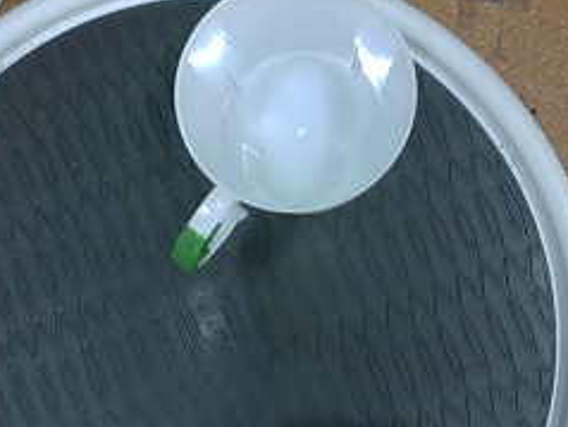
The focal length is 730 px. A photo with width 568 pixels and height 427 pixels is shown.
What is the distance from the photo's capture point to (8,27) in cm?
29.6

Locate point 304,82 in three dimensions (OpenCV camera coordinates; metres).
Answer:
(0.008, -0.051, 0.281)

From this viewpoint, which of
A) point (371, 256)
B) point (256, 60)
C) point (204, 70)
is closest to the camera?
point (204, 70)

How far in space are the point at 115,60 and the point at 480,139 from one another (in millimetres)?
153

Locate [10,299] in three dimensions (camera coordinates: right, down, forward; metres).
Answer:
(-0.110, 0.035, 0.297)

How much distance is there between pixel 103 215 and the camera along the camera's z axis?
0.299 meters

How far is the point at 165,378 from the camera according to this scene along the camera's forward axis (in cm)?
29.2

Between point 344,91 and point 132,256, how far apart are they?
10.8cm

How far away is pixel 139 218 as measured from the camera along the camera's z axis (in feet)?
0.979

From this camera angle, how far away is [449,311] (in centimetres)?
28.8

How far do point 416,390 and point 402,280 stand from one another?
43mm

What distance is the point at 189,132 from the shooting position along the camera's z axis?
0.224m

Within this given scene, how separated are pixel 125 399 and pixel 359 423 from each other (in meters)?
0.093

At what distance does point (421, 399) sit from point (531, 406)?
0.041m

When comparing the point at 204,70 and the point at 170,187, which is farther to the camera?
the point at 170,187

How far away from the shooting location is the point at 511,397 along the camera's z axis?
0.929ft

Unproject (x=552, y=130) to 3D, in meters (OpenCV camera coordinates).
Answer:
(0.172, -0.053, 0.468)

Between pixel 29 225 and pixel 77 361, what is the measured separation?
58 millimetres

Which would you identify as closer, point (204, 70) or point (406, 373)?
point (204, 70)

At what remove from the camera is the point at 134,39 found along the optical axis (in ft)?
0.993

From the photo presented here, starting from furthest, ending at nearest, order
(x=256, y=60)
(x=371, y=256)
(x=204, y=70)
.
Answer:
(x=371, y=256) > (x=256, y=60) > (x=204, y=70)

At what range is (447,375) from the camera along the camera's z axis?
0.286 m

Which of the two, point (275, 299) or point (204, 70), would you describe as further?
point (275, 299)
